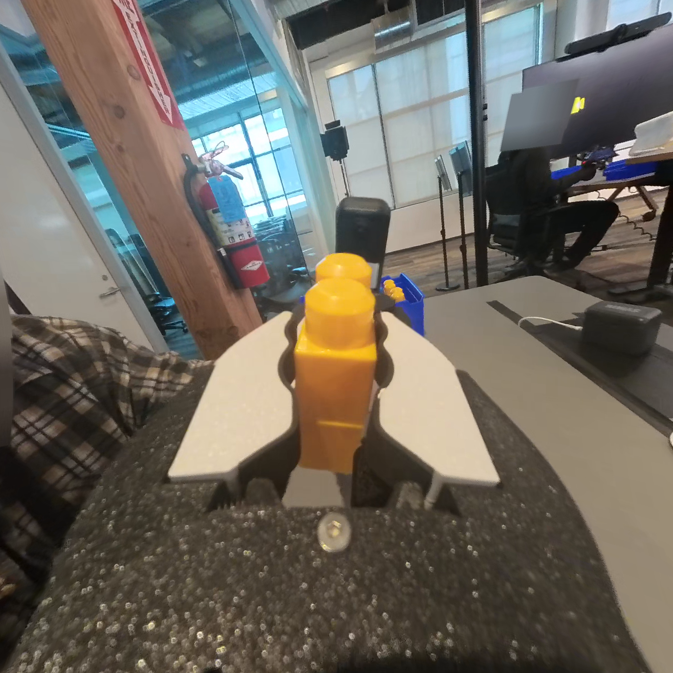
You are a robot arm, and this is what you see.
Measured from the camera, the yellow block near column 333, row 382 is 11.1 cm away.
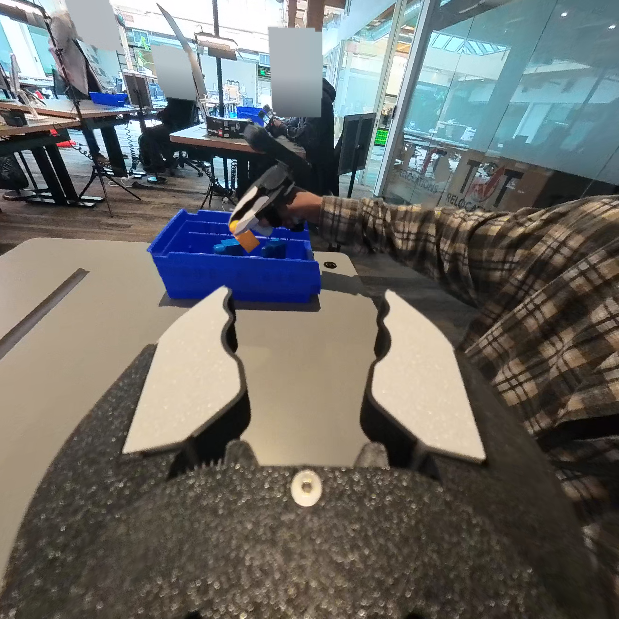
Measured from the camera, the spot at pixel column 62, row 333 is 39.0 cm away.
